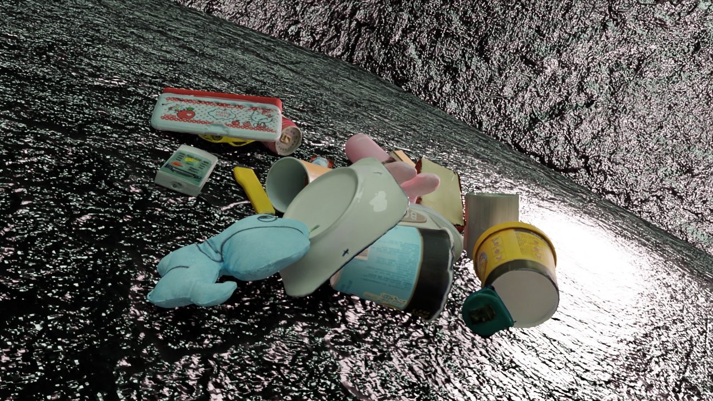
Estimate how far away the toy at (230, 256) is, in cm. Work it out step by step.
Opposite edges: (148, 301), (307, 226)
Physical span across the view ≈ 16.5 cm
Apparent span = sqrt((307 - 148)^2 + (301 - 226)^2) = 176 px
Focal length ≈ 510 px
Depth = focal length * physical span / apparent span = 510 * 16.5 / 176 = 47.8 cm
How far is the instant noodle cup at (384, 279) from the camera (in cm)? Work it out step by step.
Opposite edges: (330, 279), (452, 279)
Physical span across the view ≈ 14.0 cm
Apparent span = 452 - 330 = 122 px
Depth = focal length * physical span / apparent span = 510 * 14.0 / 122 = 58.5 cm
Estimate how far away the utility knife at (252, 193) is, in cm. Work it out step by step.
Opposite edges: (239, 166), (268, 214)
Physical span across the view ≈ 7.9 cm
Apparent span = sqrt((268 - 239)^2 + (214 - 166)^2) = 56 px
Depth = focal length * physical span / apparent span = 510 * 7.9 / 56 = 71.9 cm
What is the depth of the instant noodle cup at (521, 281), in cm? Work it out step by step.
Opposite edges: (516, 221), (516, 327)
Physical span across the view ≈ 14.7 cm
Apparent span = 327 - 221 = 106 px
Depth = focal length * physical span / apparent span = 510 * 14.7 / 106 = 70.7 cm
